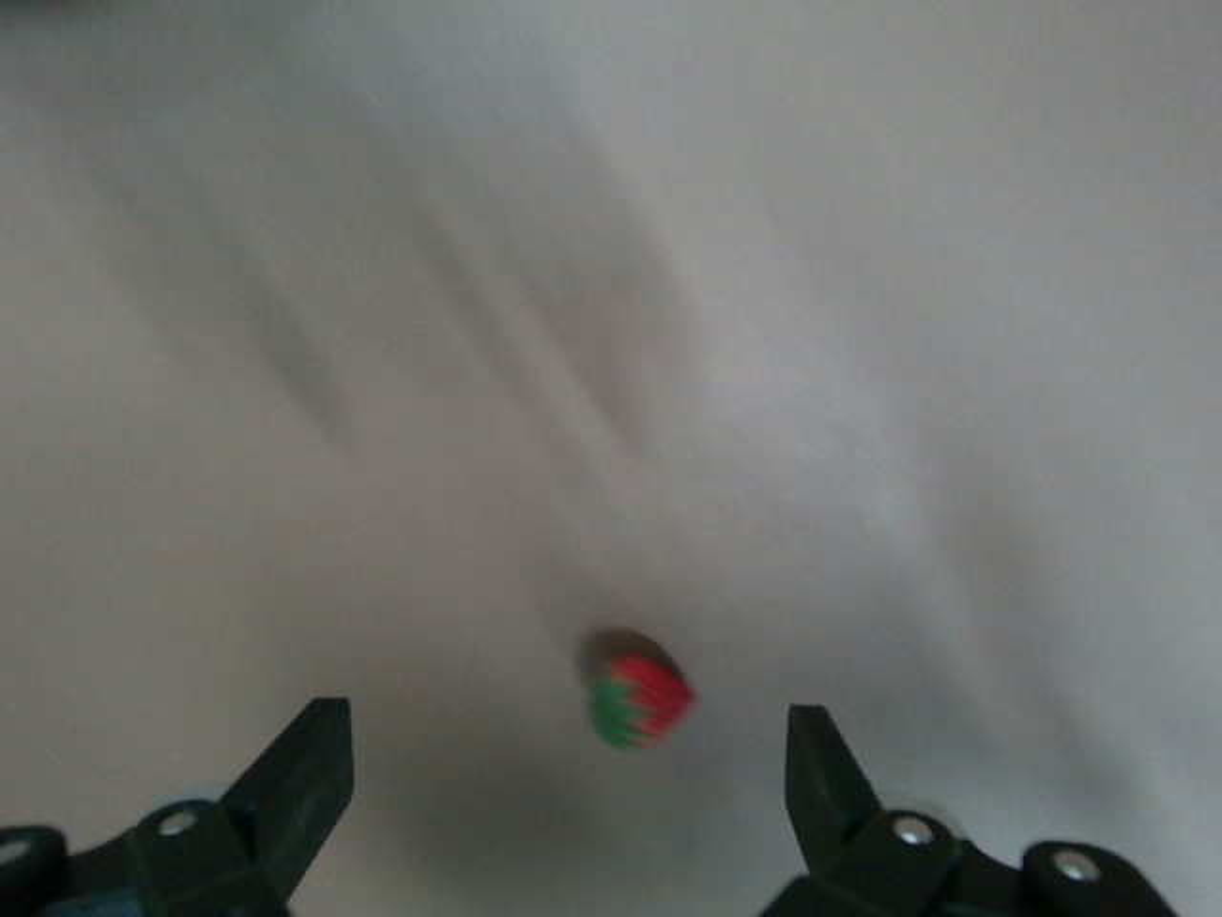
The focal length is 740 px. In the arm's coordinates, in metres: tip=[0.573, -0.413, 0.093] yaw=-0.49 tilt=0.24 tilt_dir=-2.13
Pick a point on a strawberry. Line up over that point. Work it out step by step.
Strawberry: pixel (640, 694)
Spot straight below the gripper: (590, 559)
Error right in the picture ≈ 0.016 m
Error up in the picture ≈ -0.048 m
Picture right, in the arm's axes = (cos(yaw), sin(yaw)) = (cos(-0.49), sin(-0.49)) = (0.882, -0.471)
Picture up, in the arm's axes = (-sin(yaw), cos(yaw)) = (0.471, 0.882)
Move = error right × picture right + error up × picture up = 0.016 × (0.882, -0.471) + (-0.048) × (0.471, 0.882) = (-0.008, -0.050) m
New position = tip + move = (0.573, -0.413) + (-0.008, -0.050) = (0.565, -0.463) m
Distance to move = √((-0.008)² + (-0.050)²) = 0.051 m
Lined up before the move (within 0.02 m)? 0.051 ≥ 0.02, so no
